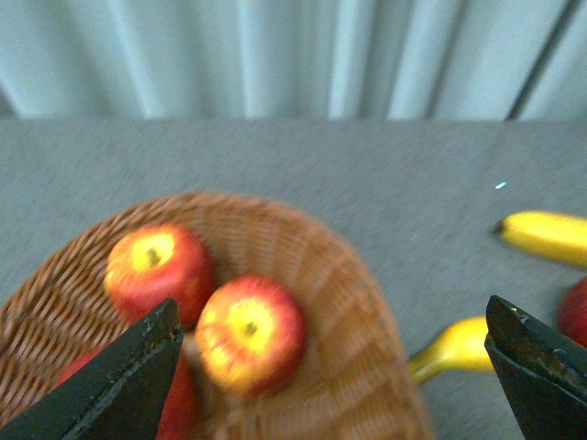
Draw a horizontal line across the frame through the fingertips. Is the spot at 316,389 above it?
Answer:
No.
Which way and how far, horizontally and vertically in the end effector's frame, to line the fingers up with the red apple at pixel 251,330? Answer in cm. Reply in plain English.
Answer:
In the gripper's own frame, pointing the fingers straight at the red apple at pixel 251,330 calls for a shift of 3 cm to the left and 8 cm down.
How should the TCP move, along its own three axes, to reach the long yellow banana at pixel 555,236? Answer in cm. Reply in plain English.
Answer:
Using the gripper's own axes, the move from the fingertips to the long yellow banana at pixel 555,236 is 22 cm to the right, 9 cm down and 19 cm forward.
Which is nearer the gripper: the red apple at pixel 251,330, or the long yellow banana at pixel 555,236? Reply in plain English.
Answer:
Looking at the red apple at pixel 251,330 and the long yellow banana at pixel 555,236, the one closer to the robot's fingers is the red apple.
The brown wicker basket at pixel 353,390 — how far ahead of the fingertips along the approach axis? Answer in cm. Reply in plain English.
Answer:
The along-axis distance from the fingertips to the brown wicker basket at pixel 353,390 works out to 6 cm.
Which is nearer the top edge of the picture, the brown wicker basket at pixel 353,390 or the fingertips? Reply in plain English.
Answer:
The fingertips are closer to the top edge than the brown wicker basket at pixel 353,390.
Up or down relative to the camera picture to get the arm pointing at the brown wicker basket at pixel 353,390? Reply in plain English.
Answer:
In my own camera frame, to point at the brown wicker basket at pixel 353,390 I have to go down.
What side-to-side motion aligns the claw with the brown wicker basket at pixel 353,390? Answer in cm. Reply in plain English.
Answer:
The left/right displacement of the brown wicker basket at pixel 353,390 relative to the tool tip is 3 cm to the right.
